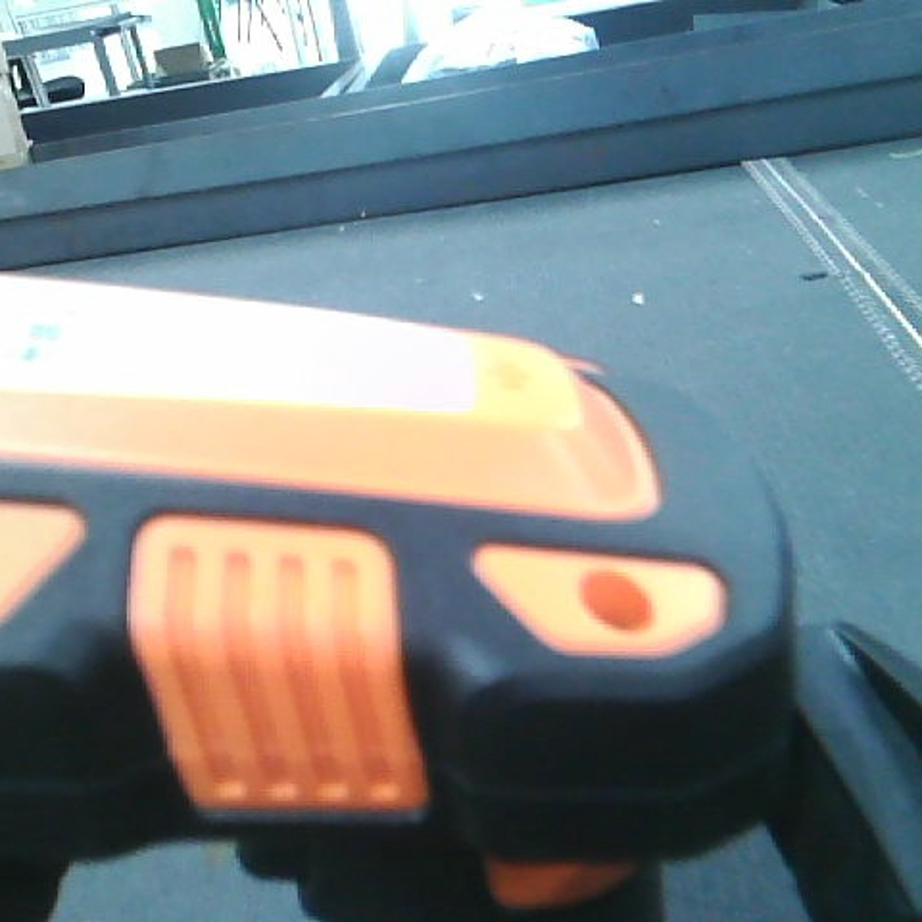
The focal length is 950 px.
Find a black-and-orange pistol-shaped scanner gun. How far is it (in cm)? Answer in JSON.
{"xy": [164, 565], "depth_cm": 6.6}
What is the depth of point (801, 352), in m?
0.43
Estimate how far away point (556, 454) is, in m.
0.08
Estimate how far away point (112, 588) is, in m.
0.06
